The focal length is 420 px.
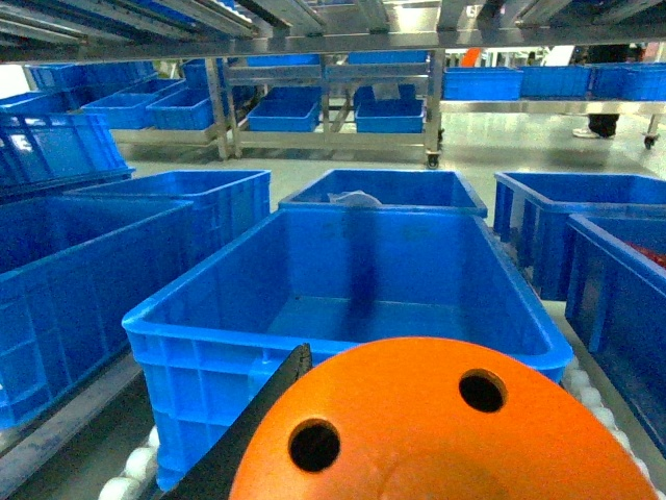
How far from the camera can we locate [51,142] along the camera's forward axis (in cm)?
99.7

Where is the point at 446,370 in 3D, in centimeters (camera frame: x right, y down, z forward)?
(1.9, 2.0, 7.6)

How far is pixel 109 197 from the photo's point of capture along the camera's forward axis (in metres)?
0.79

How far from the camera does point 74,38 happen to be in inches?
40.20

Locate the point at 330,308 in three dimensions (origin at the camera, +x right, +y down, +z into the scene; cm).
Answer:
(-1.7, 8.4, 69.0)

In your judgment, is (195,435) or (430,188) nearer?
(195,435)

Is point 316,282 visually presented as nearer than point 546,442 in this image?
No

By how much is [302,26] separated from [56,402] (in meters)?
0.81

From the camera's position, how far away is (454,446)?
0.06 meters

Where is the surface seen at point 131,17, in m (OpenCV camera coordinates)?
(-0.399, -0.460, 0.785)

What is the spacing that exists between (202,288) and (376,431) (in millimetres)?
378

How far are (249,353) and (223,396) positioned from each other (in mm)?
48

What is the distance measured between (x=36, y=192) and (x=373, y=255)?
783 mm

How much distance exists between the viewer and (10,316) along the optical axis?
0.41 metres

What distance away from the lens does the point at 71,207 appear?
79.9cm

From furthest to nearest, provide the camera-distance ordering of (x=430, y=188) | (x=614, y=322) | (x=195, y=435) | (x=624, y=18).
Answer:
(x=430, y=188), (x=624, y=18), (x=614, y=322), (x=195, y=435)

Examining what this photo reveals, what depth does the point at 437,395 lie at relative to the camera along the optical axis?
7.1 cm

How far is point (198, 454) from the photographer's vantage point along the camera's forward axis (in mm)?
342

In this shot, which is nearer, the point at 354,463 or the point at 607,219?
the point at 354,463

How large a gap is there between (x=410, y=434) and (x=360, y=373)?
0.02 meters

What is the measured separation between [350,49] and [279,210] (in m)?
0.48

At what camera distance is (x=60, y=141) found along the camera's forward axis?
3.359 ft

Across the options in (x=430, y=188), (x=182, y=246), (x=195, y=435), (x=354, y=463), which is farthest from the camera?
(x=430, y=188)
